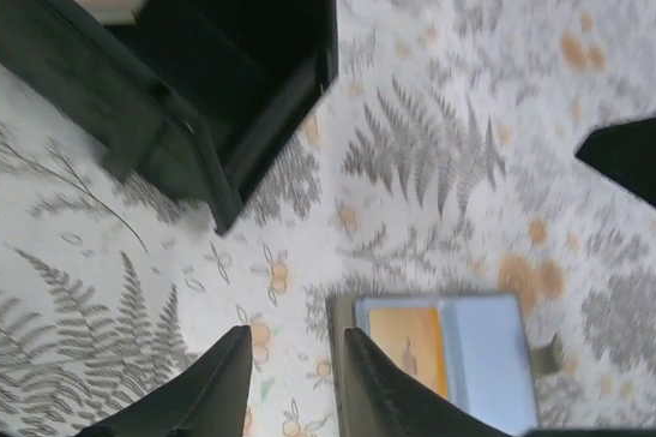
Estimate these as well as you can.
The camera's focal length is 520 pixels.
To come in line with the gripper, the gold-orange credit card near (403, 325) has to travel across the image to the left.
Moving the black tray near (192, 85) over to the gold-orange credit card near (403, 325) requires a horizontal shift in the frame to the right.
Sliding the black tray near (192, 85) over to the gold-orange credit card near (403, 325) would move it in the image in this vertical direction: down.
